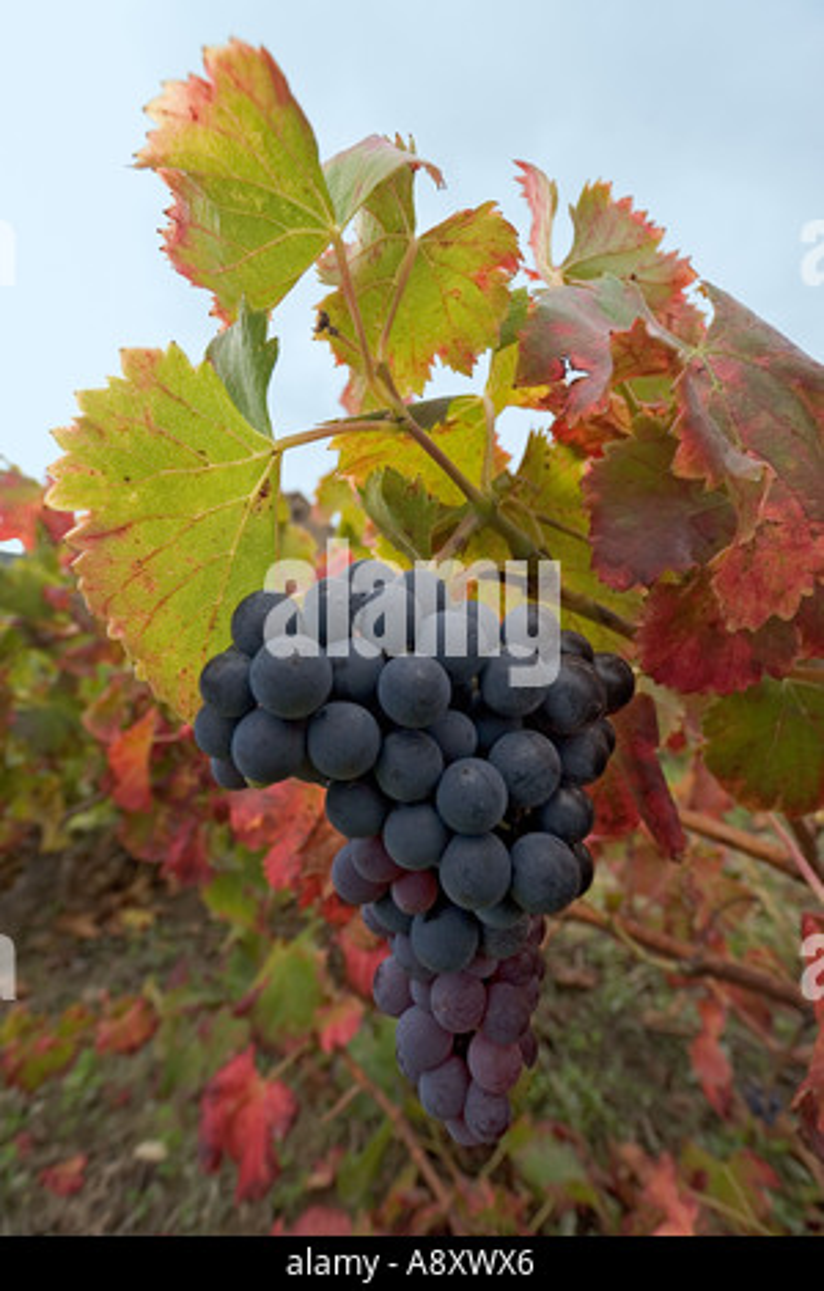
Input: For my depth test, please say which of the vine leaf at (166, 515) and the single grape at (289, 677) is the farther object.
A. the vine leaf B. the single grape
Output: A
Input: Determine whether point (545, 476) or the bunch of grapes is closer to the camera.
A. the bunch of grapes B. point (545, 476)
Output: A
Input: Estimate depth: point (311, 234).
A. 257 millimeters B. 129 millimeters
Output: A
